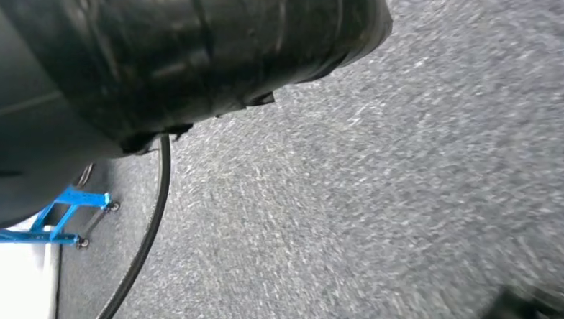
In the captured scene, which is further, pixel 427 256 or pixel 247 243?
pixel 247 243

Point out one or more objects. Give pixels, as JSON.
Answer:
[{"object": "black cable", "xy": [149, 232]}]

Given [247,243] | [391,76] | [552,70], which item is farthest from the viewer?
[247,243]

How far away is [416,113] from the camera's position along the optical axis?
0.898 feet

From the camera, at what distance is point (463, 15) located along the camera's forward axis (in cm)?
25.5

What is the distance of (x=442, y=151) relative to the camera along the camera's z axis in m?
0.25

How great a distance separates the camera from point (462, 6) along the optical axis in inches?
10.10

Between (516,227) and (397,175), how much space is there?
94 millimetres

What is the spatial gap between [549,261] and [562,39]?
0.480ft

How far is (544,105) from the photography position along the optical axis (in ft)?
0.68

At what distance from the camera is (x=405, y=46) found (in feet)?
0.95

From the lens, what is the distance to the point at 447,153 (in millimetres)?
250

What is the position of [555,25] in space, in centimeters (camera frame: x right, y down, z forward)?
(18.5, -9.1, 20.9)

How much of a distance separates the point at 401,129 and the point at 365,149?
4.1cm

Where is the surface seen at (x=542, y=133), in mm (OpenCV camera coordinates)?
(174, -18, 206)

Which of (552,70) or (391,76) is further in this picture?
(391,76)

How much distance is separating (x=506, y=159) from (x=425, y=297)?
12.3 cm

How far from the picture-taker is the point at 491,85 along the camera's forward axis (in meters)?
0.23
